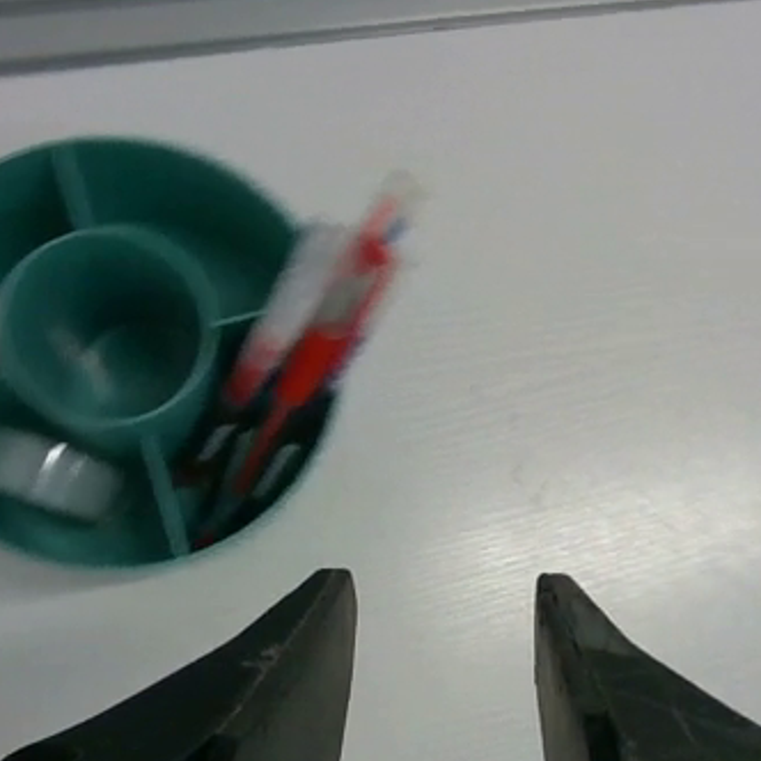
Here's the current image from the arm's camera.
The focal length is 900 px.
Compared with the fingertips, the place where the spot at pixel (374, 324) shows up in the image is higher.
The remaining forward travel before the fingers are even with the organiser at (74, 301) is 16.8 cm.
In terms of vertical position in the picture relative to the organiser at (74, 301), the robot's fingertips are further down.
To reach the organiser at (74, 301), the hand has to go left.
